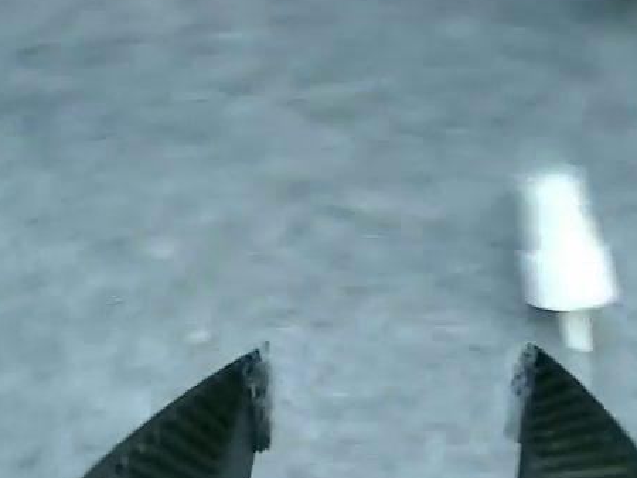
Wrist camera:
Prompt: From the camera, how far is point (404, 284)? Round it.
Response: ~21 centimetres

Prompt: From where this photo was taken, how far away is point (619, 286)? Round it.
Response: ~21 centimetres

Prompt: How far into the scene is point (75, 468), counting from the camera? Round it.
Response: ~24 centimetres

Prompt: Give me the range from the camera to point (135, 276). Round it.
Response: ~21 centimetres

Prompt: How far does point (537, 286) lie from the point of view of this shot? Round it.
Response: ~20 centimetres

Prompt: Let me know the depth of point (10, 386). Round it.
Response: ~23 centimetres

